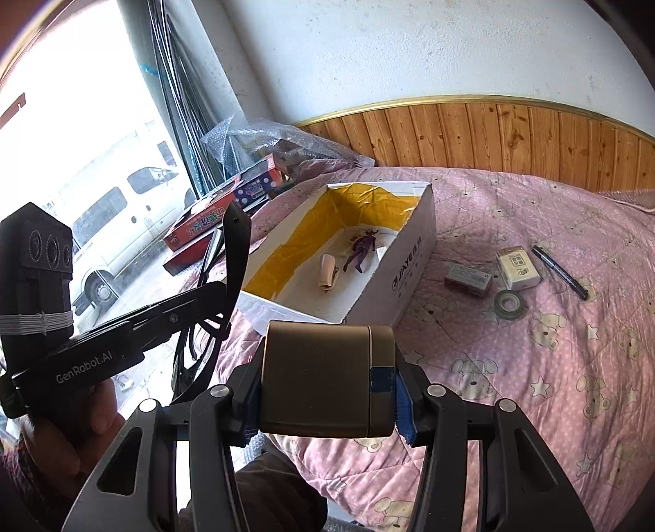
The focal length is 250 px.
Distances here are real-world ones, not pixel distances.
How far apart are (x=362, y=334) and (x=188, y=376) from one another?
123mm

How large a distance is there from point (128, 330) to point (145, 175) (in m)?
5.237

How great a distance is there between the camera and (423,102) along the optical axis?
57.1cm

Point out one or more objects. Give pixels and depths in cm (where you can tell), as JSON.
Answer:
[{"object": "white carton", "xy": [518, 268], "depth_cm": 30.0}, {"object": "tape roll", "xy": [509, 303], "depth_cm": 29.3}, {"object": "wood-panelled wall", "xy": [491, 135], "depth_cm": 50.7}, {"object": "gold-brown tin", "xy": [324, 378], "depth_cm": 8.9}, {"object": "small grey box", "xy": [469, 277], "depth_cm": 33.8}, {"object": "black pen", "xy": [563, 274]}]

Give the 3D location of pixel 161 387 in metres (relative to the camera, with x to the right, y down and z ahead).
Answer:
(-1.326, 0.881, 1.565)

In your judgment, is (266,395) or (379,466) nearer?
(266,395)

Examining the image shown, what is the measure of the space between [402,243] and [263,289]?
24.7 cm

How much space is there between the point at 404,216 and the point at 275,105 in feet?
2.920

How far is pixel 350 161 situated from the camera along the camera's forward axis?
2.899 ft

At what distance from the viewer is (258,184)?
2.444 ft

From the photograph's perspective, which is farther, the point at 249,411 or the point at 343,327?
the point at 343,327

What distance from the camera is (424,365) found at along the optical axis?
28.3 cm

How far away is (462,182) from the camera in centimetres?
57.4

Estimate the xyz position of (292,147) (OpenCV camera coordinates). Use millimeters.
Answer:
(-138, -523, 906)

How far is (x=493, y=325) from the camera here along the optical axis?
0.930ft

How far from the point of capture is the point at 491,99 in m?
0.431

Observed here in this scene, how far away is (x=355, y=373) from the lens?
90 millimetres

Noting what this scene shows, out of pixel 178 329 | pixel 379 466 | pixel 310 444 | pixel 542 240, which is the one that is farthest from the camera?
pixel 542 240
